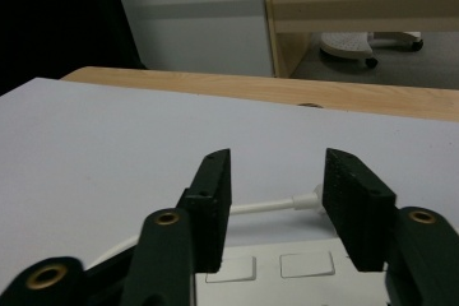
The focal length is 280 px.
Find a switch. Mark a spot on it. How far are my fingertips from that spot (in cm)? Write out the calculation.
Where the fingertips would meet: pixel (276, 169), depth ≈ 11.2 cm
Switch: pixel (306, 264), depth ≈ 15.7 cm
Forward = object depth - fingertip depth = 15.7 - 11.2 = 4.5 cm
Right of the fingertips ≈ 2.1 cm
Down from the fingertips ≈ 5.7 cm
Distance = √(forward² + right² + down²) = √(4.5² + 2.1² + 5.7²) = 7.6 cm
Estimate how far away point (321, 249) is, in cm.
16.2
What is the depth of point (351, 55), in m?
1.636
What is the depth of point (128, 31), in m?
1.341
